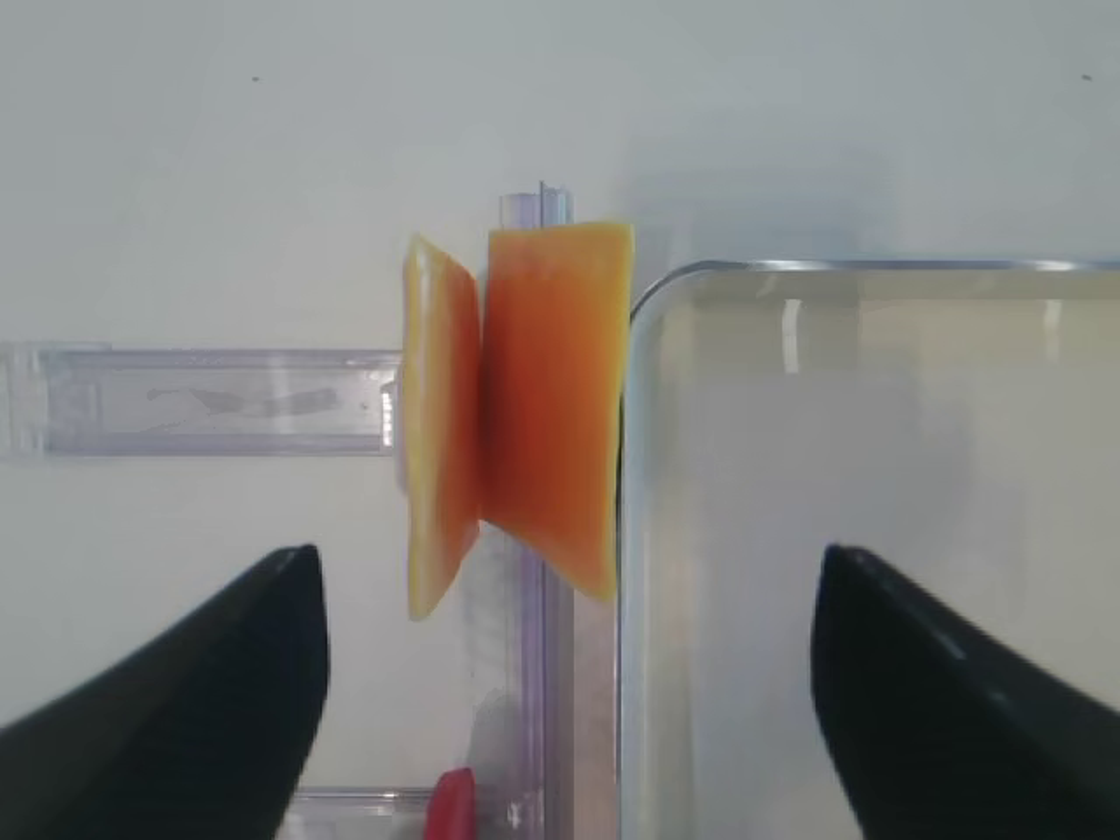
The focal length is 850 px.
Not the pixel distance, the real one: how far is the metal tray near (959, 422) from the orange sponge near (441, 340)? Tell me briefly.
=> Somewhere around 17.9 cm.
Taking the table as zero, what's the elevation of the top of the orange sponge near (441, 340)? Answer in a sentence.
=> Its top is 9.7 cm up.
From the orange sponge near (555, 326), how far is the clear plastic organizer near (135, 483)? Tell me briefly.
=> Straight line: 16.1 cm.
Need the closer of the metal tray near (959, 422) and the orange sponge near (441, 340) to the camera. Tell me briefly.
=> The orange sponge.
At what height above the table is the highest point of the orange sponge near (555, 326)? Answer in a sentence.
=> Its top is 8.1 cm up.
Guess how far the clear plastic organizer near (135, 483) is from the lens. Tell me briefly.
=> Looks like 28.5 cm.
